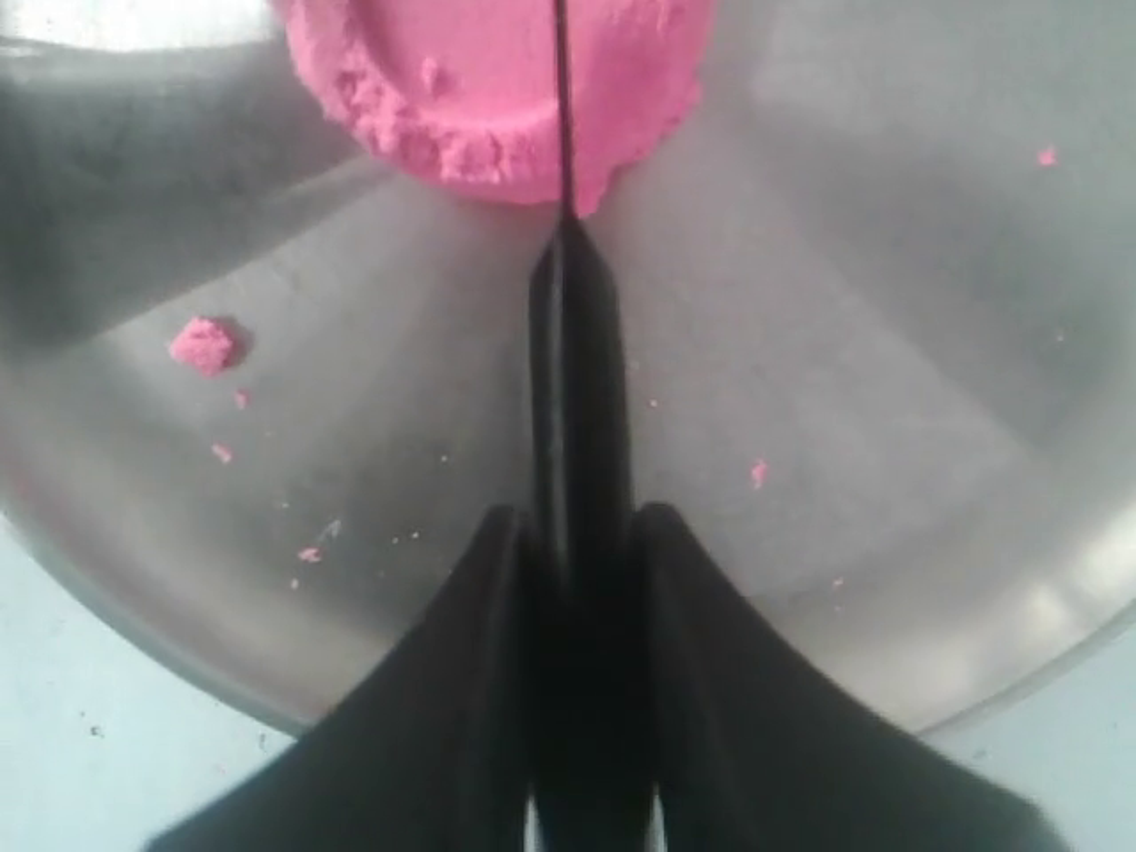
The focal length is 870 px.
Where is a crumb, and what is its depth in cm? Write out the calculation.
Pixel: (206, 347)
Edge pixels: (183, 330), (227, 365)
Size in the image = √((227 - 183)² + (365 - 330)²) = 56 px
Real size ≈ 1.0 cm
Distance from the camera = focal length × real size / size in the image = 870 × 1.0 / 56 = 15.5 cm
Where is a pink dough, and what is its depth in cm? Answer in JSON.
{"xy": [444, 84], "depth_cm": 13.6}
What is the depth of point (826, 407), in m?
0.158
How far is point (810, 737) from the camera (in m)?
0.070
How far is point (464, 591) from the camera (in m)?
0.097
